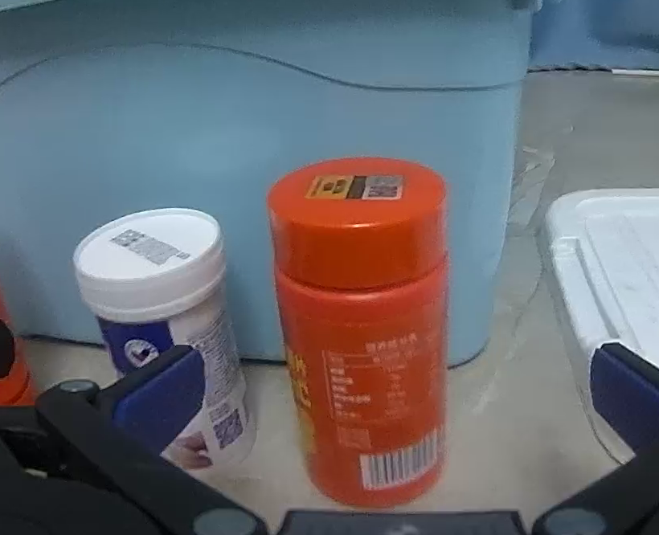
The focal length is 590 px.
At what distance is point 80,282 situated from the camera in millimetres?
175

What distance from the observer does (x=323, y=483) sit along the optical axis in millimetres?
195

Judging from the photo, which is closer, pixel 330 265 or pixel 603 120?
pixel 330 265

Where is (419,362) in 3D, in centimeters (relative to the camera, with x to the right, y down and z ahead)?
(2.5, 2.7, 16.6)

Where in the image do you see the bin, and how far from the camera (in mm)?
(215, 136), 200 mm

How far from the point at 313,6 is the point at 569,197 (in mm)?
237

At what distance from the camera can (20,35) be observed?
189 millimetres

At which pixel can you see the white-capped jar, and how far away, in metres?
[163, 312], 0.174 metres

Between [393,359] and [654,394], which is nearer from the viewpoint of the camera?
[654,394]

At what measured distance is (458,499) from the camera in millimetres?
190

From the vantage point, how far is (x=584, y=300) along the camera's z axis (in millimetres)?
257

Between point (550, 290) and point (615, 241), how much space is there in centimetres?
5.1

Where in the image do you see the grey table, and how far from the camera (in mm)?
[649,128], 517 mm

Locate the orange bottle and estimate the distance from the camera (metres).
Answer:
(364, 336), 0.157 metres

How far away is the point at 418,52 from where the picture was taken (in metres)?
0.171

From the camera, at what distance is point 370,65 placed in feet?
0.577

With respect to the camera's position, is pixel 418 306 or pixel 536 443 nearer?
pixel 418 306

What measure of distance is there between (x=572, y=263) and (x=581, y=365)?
7.4cm

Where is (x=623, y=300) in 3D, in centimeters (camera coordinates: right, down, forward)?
(13.5, 1.7, 25.3)

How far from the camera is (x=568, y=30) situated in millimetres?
751

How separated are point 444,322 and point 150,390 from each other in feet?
0.306
